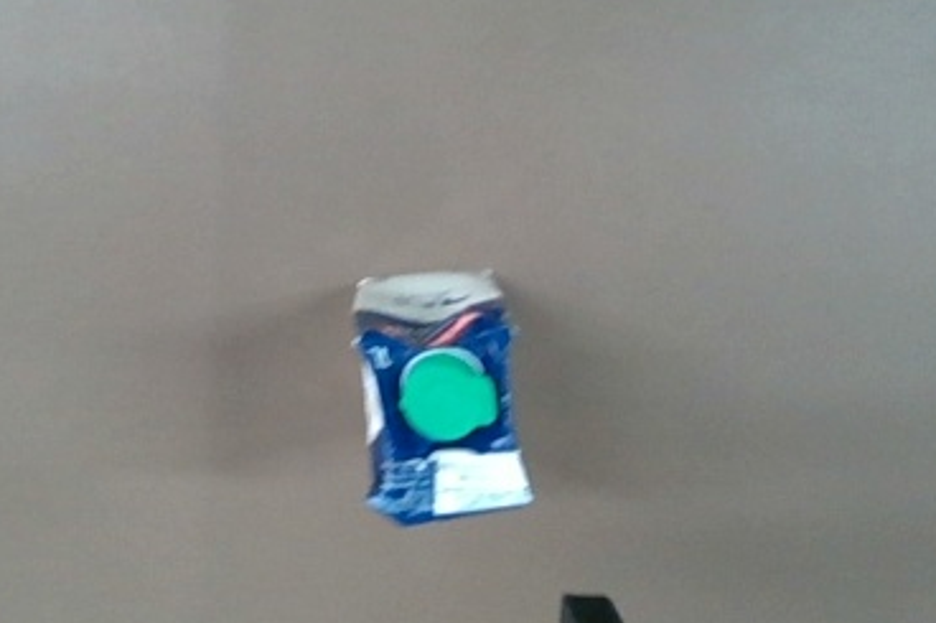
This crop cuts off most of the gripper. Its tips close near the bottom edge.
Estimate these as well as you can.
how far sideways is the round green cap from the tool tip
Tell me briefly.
Looks like 53 mm to the right.
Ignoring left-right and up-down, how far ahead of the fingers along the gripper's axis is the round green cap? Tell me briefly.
214 mm from the fingertips.
